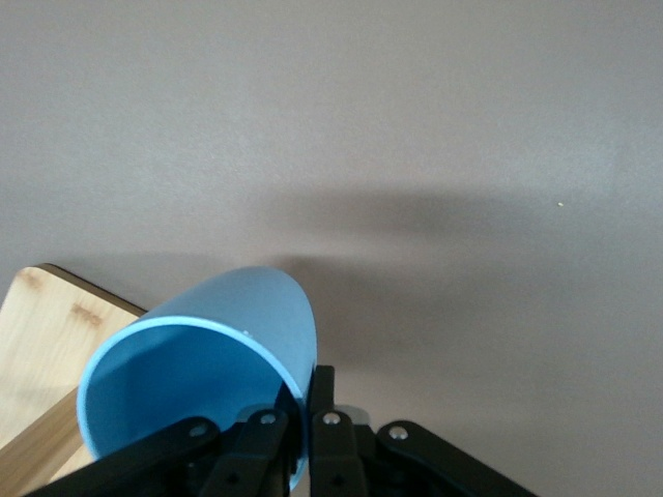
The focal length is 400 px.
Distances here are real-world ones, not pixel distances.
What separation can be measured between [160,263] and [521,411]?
0.287 metres

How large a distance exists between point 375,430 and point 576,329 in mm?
166

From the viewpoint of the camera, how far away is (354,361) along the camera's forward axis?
0.957 feet

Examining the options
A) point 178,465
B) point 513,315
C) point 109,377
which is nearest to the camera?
point 178,465

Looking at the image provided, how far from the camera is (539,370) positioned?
29.8 cm

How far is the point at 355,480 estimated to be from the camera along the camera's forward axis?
3.39 inches

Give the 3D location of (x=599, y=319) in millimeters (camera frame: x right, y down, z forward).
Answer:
(195, 49, 293)

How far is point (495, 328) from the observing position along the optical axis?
0.292 meters

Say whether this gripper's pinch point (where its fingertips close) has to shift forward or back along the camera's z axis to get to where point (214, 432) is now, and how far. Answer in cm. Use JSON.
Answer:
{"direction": "back", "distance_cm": 5.2}

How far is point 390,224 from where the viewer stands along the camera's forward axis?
0.278m

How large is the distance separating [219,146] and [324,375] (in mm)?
180

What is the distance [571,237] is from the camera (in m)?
0.284

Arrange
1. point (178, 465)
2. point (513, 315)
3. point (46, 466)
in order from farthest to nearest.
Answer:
point (513, 315) > point (46, 466) > point (178, 465)

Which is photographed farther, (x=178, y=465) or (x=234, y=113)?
(x=234, y=113)

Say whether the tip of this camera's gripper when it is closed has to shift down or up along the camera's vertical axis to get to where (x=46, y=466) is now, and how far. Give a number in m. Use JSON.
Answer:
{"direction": "down", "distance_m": 0.054}

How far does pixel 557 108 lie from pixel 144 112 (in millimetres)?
277

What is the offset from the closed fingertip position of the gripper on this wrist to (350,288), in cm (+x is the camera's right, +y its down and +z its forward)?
(2.2, -3.7, 12.0)

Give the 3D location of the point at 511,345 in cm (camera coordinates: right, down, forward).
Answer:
(13.0, 6.8, 29.4)

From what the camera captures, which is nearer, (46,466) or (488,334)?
(46,466)

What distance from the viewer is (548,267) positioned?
0.940 ft

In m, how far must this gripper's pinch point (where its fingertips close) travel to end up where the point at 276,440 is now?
0.058

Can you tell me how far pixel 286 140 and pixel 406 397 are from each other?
0.203m

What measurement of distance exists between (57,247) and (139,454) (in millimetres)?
229

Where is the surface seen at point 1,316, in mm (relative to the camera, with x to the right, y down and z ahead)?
(-224, 43, 267)

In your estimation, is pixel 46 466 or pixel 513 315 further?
pixel 513 315

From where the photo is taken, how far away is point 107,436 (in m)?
0.139

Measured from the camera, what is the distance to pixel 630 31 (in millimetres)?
264
